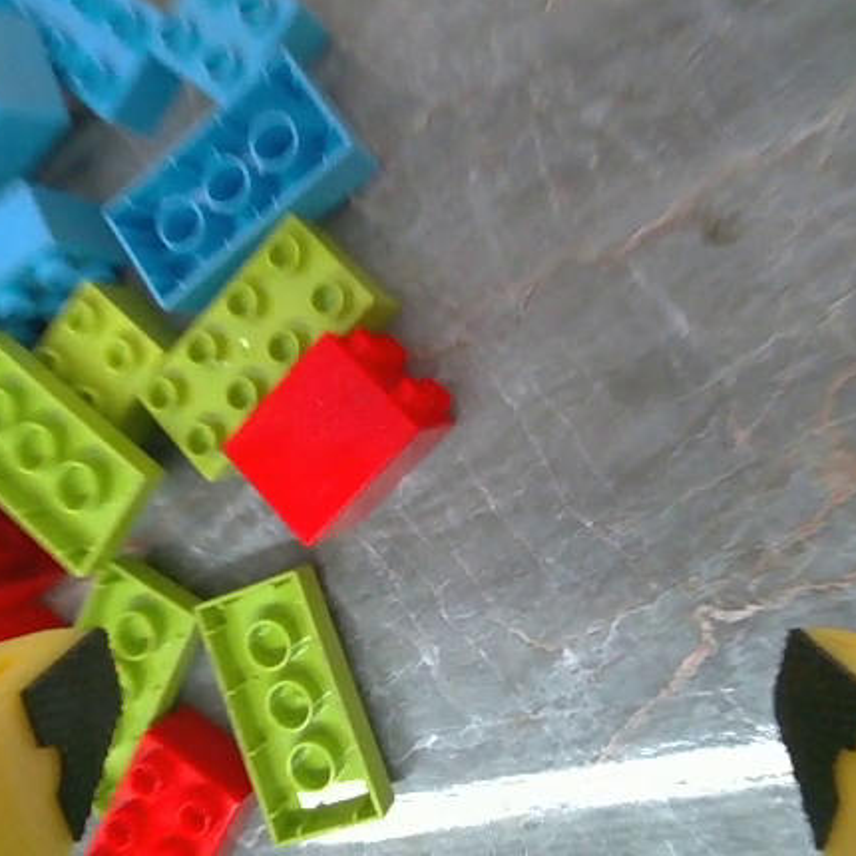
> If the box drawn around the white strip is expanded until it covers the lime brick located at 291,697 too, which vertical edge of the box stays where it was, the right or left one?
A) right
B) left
A) right
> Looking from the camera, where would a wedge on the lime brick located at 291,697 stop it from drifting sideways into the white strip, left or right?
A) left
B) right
B) right
